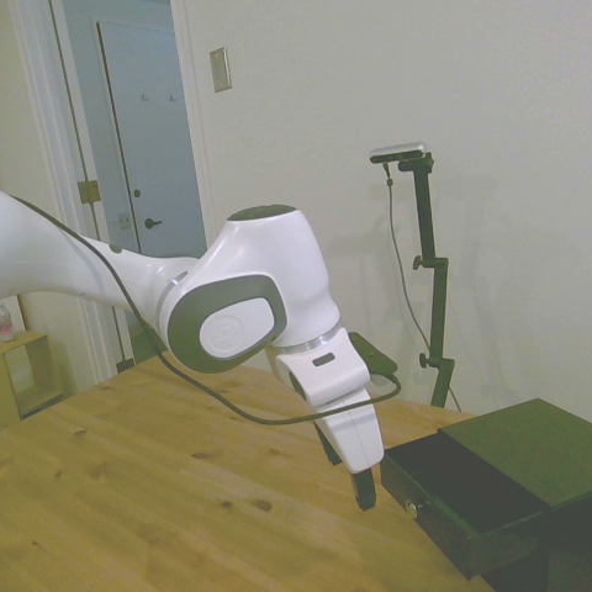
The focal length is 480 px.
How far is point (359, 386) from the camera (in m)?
0.446
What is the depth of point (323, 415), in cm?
44.6
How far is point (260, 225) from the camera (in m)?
0.436
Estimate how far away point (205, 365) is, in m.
0.432
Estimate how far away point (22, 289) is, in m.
0.427
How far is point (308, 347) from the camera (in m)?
0.472
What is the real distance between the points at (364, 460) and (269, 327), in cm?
15.4
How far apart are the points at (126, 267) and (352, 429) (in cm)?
27.7
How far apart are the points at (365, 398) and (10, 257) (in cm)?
32.7
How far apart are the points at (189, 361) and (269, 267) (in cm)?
11.2
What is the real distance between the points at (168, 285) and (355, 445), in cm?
23.1
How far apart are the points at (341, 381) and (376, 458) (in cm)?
8.3
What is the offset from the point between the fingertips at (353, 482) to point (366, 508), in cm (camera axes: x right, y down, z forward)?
0.5, 1.1, -4.7
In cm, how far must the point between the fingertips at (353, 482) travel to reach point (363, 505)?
5.1
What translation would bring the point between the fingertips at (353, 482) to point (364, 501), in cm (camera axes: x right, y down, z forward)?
0.0, 0.0, -5.3
